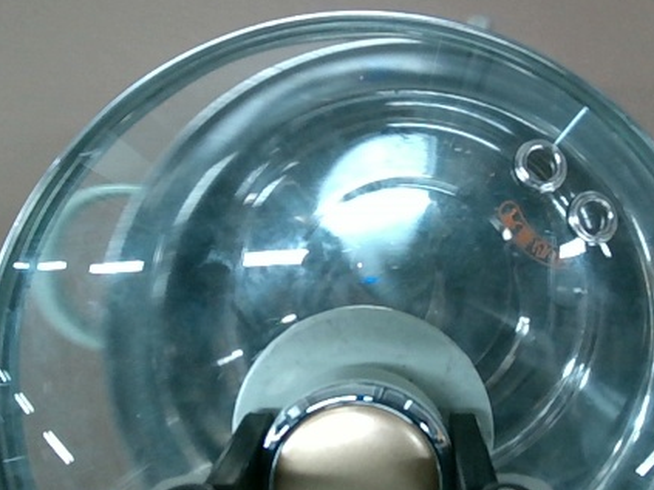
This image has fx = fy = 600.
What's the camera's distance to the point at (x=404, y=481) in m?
0.137
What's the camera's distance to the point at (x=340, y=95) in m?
0.209
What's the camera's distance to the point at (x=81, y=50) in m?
0.374
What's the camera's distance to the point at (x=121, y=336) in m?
0.230
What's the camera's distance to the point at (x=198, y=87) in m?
0.203
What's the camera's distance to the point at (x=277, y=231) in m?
0.235
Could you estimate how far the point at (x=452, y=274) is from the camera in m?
0.241
